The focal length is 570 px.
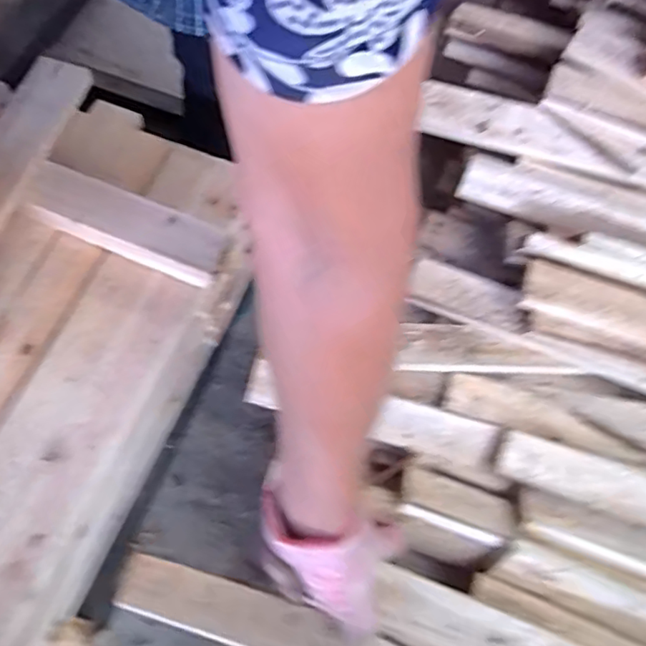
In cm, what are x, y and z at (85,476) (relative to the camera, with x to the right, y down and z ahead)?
(-16.2, 10.4, 39.1)

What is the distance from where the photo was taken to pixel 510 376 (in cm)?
53.7

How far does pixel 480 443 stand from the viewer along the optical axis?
522 mm

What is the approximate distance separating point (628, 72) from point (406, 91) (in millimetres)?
415

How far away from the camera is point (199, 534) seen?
69.1 cm

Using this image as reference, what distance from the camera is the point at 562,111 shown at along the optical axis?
20.36 inches

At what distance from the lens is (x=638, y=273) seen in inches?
19.97

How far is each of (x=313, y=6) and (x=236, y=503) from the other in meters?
0.651

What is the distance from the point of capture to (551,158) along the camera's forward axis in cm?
52.7

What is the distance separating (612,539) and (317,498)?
282mm

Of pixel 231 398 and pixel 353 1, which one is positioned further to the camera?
pixel 231 398

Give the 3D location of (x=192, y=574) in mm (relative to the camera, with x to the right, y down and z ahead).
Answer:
(-108, 207, 476)

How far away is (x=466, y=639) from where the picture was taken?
0.448 meters

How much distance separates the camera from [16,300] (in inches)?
16.92

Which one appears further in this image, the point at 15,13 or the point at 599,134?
the point at 15,13

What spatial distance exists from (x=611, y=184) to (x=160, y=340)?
42.1 cm

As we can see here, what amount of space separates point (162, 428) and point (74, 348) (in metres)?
0.195

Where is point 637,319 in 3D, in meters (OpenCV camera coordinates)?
(0.268, -0.003, 0.499)

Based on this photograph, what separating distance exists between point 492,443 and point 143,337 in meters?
0.315

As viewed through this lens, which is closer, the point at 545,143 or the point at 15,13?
the point at 545,143

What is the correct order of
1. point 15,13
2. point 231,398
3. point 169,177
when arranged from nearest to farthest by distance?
point 169,177 < point 231,398 < point 15,13

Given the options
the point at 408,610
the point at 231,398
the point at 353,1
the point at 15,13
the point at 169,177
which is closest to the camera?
the point at 353,1

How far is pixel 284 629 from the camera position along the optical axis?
1.522 feet
